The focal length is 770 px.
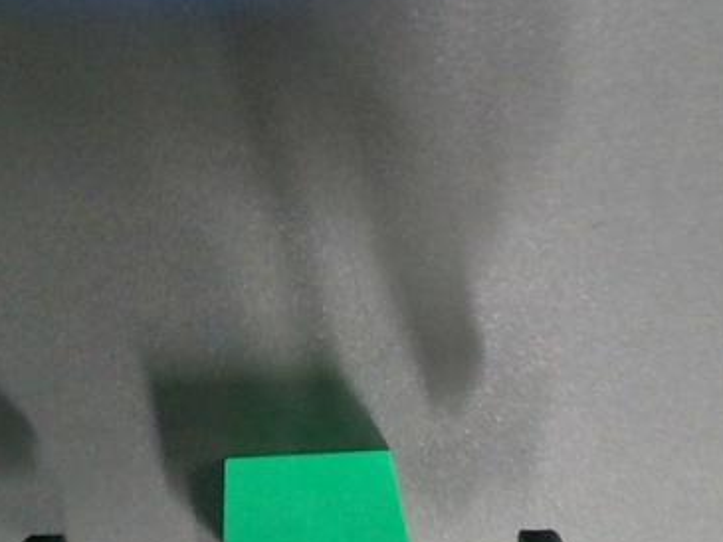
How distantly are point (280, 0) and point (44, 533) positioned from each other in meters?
0.121

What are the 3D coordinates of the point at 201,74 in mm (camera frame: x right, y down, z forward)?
(-23, -28, 110)

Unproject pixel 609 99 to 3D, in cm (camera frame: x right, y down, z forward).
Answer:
(3.8, -2.6, 12.0)

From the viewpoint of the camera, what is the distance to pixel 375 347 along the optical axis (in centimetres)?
14.2

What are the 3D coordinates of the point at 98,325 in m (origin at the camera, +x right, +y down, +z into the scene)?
(-0.045, 0.009, 0.131)

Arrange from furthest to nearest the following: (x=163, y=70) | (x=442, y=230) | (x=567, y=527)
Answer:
1. (x=567, y=527)
2. (x=442, y=230)
3. (x=163, y=70)

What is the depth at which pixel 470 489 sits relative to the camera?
169mm

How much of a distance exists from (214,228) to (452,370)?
0.179ft

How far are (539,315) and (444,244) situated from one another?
0.084 feet

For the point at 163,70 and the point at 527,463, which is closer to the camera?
the point at 163,70

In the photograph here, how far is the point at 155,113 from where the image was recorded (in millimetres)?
112

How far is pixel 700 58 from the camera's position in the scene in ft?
0.387

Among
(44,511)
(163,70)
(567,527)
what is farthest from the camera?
(567,527)

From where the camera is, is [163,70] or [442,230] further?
[442,230]

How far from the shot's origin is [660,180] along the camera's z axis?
12.9cm

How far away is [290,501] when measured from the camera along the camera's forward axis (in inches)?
5.80

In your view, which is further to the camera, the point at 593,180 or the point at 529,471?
the point at 529,471

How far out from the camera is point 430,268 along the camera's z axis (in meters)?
0.134

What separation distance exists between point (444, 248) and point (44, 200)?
0.213 feet

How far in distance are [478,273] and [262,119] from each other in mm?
47

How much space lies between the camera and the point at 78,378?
0.451 feet

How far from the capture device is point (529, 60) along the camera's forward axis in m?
0.115

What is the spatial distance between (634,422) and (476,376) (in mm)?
40
